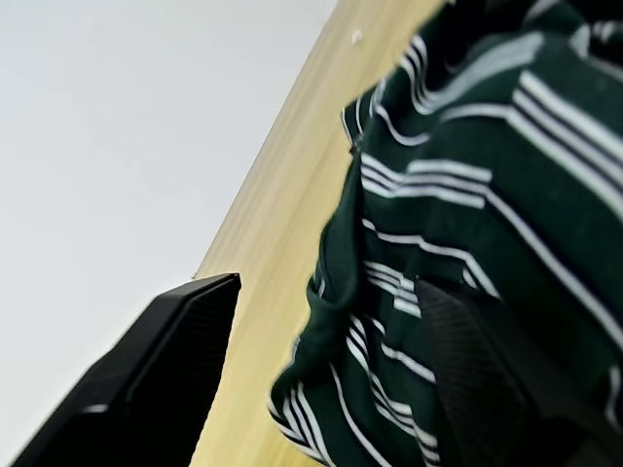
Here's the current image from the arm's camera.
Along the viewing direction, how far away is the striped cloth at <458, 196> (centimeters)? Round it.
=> 10
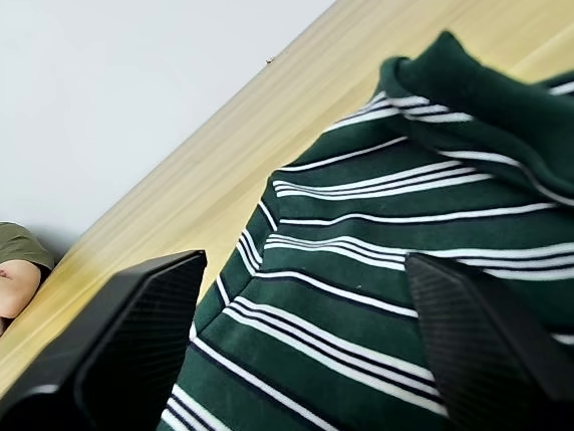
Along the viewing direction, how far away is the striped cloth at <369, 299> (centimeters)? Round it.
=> 11
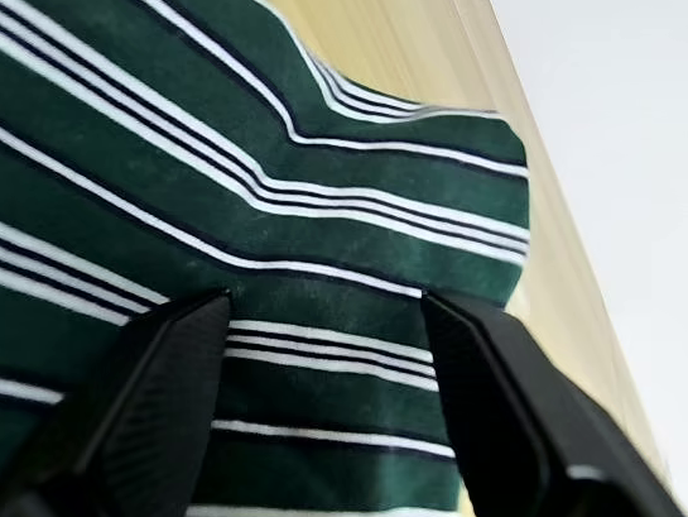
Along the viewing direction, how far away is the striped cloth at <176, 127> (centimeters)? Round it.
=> 10
